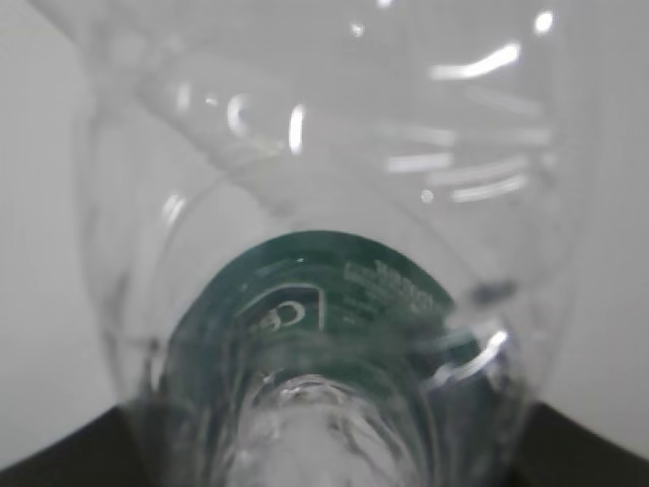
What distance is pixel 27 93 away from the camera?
368mm

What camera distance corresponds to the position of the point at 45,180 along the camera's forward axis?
0.33 metres

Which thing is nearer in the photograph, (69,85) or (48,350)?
(48,350)

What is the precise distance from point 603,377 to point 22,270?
1.412 ft

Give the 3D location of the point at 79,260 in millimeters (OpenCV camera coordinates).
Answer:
(-151, 21, 306)

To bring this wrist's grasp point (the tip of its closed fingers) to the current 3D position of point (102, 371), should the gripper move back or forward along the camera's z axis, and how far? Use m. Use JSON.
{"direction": "forward", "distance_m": 0.149}

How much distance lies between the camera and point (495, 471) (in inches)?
2.56

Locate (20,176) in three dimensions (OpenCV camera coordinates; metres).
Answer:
(-0.193, -0.031, 0.317)

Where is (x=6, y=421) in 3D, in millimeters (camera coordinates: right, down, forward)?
(-143, 88, 224)

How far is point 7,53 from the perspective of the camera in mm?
380

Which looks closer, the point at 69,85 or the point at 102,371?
the point at 102,371

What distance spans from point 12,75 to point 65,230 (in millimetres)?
143

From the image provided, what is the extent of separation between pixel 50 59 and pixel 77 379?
0.28m

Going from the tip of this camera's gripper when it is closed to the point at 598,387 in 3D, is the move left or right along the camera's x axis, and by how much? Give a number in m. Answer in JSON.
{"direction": "right", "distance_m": 0.225}

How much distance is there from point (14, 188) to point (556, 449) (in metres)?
0.33

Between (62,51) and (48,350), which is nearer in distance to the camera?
(48,350)

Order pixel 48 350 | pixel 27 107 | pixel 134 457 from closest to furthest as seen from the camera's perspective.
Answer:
1. pixel 134 457
2. pixel 48 350
3. pixel 27 107

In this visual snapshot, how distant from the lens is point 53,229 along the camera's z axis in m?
0.31

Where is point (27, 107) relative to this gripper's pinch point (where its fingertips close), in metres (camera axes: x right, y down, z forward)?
(-0.213, -0.110, 0.239)

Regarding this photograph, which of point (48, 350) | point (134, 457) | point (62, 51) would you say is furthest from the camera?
point (62, 51)

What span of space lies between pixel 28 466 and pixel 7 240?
0.859ft

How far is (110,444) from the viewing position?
6.8 centimetres

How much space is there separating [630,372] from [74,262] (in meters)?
0.43

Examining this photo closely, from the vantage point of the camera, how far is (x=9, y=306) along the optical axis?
0.26 m

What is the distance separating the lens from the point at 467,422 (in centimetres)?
7.5

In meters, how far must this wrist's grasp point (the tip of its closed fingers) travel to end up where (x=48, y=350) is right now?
0.20

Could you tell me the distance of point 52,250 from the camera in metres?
0.30
